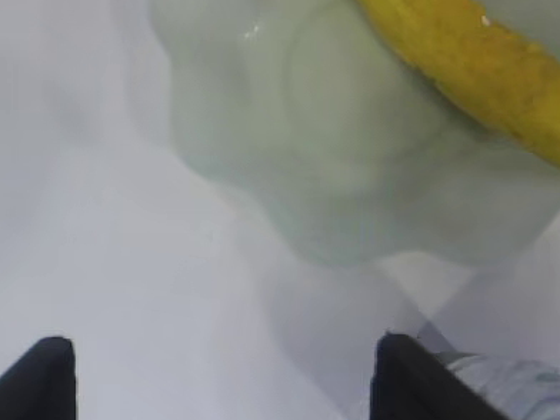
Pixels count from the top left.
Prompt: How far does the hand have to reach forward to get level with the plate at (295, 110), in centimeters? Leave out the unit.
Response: 24.9

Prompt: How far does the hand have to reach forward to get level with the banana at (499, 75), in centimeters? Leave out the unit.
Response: 21.6

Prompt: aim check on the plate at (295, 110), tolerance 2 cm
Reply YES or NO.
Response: NO

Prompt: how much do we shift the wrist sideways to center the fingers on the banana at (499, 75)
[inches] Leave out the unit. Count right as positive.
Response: +4.9

